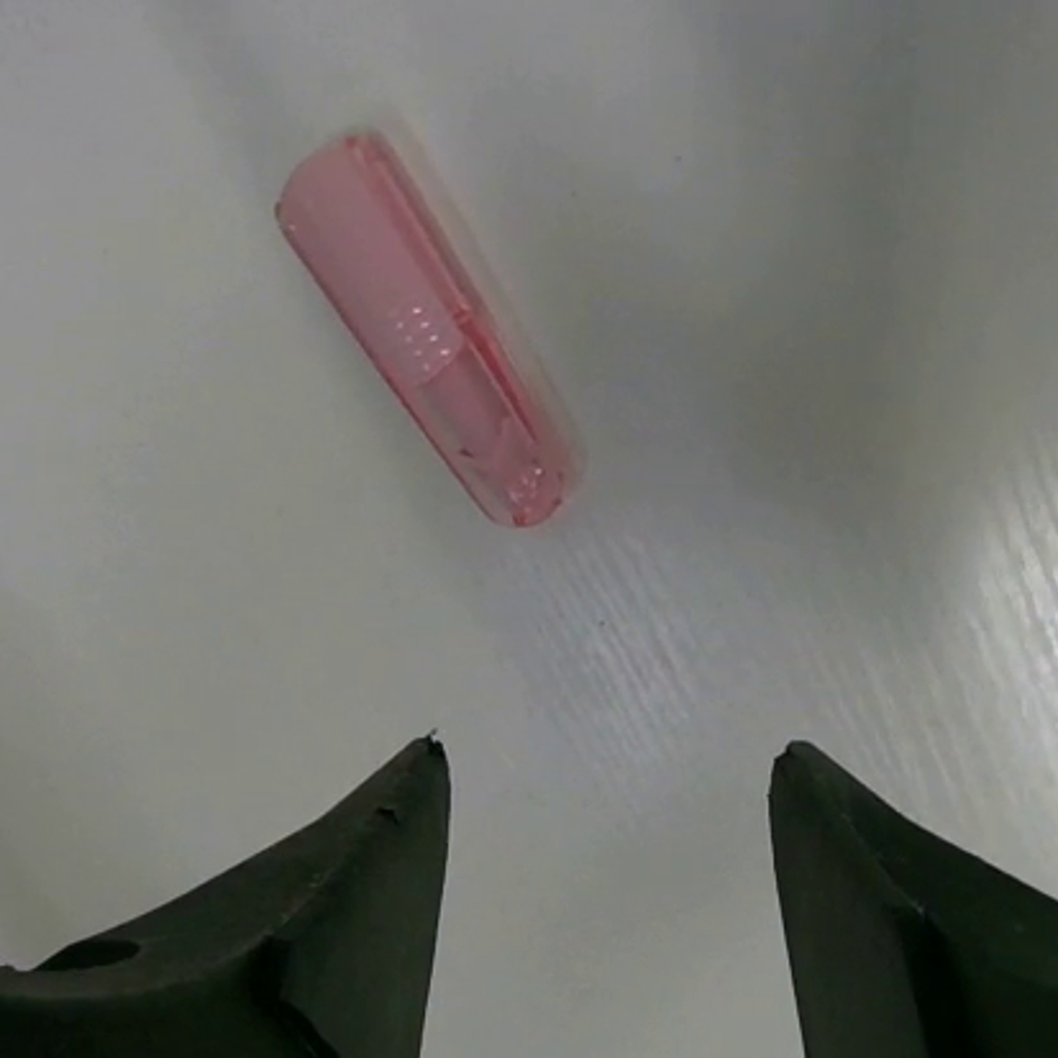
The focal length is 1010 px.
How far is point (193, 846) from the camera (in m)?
0.28
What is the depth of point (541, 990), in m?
0.27
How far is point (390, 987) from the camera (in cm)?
11.0
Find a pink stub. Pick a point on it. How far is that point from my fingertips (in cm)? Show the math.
Where the fingertips would meet: at (609, 766), depth: about 14.9 cm
Pink stub: at (357, 221), depth: about 20.0 cm
Forward = object depth - fingertip depth = 20.0 - 14.9 = 5.1 cm
Right of the fingertips: about -5.1 cm
Down from the fingertips: about -10.1 cm
Distance = sqrt(forward^2 + right^2 + down^2) = sqrt(5.1^2 + (-5.1)^2 + (-10.1)^2) = 12.4 cm
